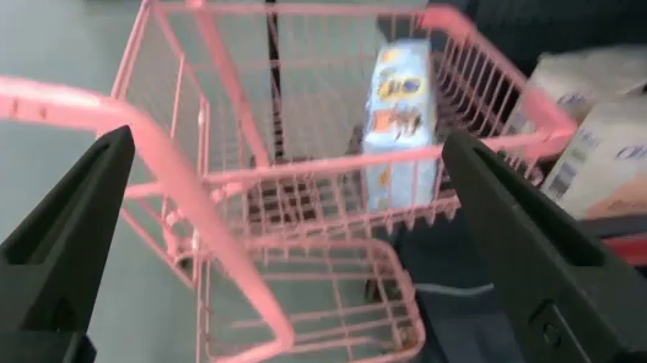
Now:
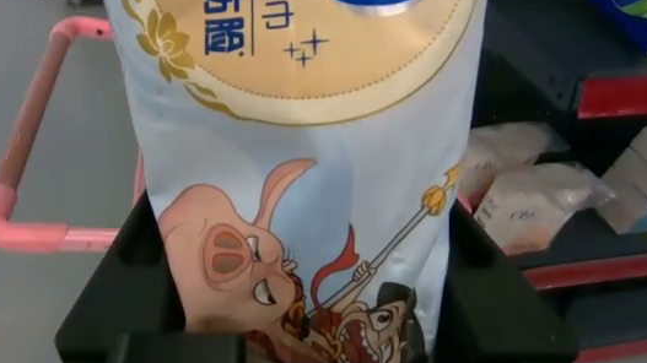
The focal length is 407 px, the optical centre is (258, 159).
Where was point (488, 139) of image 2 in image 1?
[572, 66]
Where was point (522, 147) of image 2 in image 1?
[621, 74]
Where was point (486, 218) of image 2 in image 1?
[579, 161]
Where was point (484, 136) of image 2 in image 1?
[566, 64]
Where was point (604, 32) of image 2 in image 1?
out of view
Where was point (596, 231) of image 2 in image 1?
out of view
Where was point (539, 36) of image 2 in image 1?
out of view
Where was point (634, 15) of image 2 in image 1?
out of view
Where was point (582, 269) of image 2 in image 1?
out of view
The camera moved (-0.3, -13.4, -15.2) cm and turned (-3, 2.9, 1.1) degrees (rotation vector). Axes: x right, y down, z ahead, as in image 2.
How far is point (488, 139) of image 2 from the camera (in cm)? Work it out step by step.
Same point in image 1: (572, 66)
Lens distortion: small
Corrected for the turn = (572, 66) rotated by (3, -2.9, -1.1) degrees = (542, 41)
Disparity in y = 41 - 139 = -98 px
Pixels from centre = 41 - 159 = -118 px
Depth = (focal length × move down - pixels from centre × move ahead) / disparity = (407 × (-13.4) - (-118) × (-15.2)) / (-98) = (-5453.8 - 1793.6) / (-98) = -7247.4 / (-98) = 74.0 cm
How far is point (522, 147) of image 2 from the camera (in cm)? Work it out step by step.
Same point in image 1: (621, 74)
Lens distortion: small
Corrected for the turn = (621, 74) rotated by (3, -2.9, -1.1) degrees = (588, 49)
Disparity in y = 49 - 147 = -98 px
Pixels from centre = 49 - 159 = -110 px
Depth = (focal length × move down - pixels from centre × move ahead) / disparity = (407 × (-13.4) - (-110) × (-15.2)) / (-98) = (-5453.8 - 1672) / (-98) = -7125.8 / (-98) = 72.7 cm
